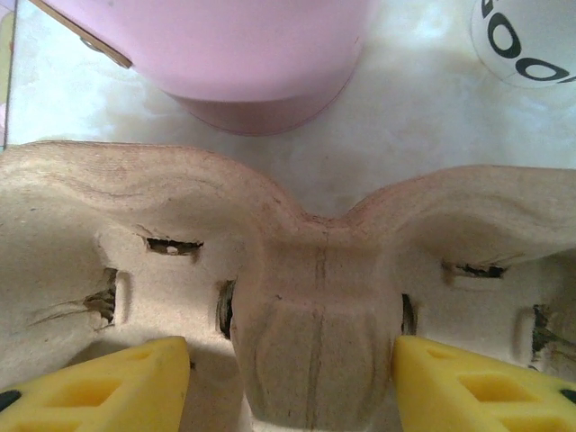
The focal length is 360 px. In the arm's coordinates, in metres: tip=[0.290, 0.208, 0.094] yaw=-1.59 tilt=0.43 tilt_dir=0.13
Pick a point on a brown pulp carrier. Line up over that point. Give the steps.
Brown pulp carrier: at (314, 252)
Spot straight below the gripper: (290, 353)
Gap right in the image ≈ 0.006 m
Gap up in the image ≈ 0.027 m
Image right, in the arm's axes = (cos(yaw), sin(yaw)) = (cos(-1.59), sin(-1.59)) = (-0.019, -1.000)
Image up, in the arm's axes = (-sin(yaw), cos(yaw)) = (1.000, -0.019)
Move = gap right × image right + gap up × image up = 0.006 × (-0.019, -1.000) + 0.027 × (1.000, -0.019) = (0.027, -0.007) m
Goal = tip + move = (0.290, 0.208) + (0.027, -0.007) = (0.317, 0.201) m
Length of the move = √(0.027² + (-0.007)²) = 0.028 m
Lined up before the move (within 0.02 m)? 0.028 ≥ 0.02, so no
